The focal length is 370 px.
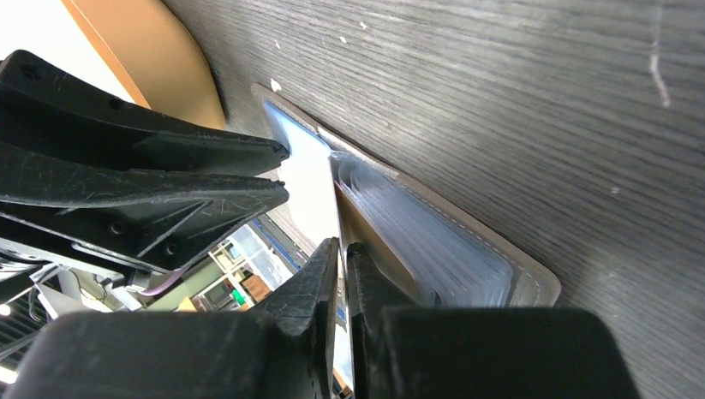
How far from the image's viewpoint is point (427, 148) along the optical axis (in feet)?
0.35

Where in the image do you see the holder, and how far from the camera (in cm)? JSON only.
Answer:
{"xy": [149, 44], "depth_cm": 20.2}

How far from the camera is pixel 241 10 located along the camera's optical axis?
0.486ft

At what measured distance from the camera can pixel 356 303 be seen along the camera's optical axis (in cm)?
8.4

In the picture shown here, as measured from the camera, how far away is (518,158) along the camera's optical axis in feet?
0.27

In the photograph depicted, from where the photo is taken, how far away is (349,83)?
0.12 meters

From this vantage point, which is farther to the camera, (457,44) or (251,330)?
(457,44)

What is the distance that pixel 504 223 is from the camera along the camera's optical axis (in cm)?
9.8

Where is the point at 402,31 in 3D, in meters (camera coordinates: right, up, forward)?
(0.012, 0.040, 0.087)

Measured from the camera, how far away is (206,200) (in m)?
0.17

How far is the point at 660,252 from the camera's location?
6.8 centimetres

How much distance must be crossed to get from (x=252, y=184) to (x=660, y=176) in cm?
14.4

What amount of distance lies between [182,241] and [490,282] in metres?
0.15

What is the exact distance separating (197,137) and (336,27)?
0.329 feet

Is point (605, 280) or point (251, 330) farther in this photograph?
point (605, 280)

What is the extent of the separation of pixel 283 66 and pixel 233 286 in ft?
15.05

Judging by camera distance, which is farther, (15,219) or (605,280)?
(15,219)

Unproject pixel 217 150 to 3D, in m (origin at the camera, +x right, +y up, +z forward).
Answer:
(-0.066, 0.024, 0.181)
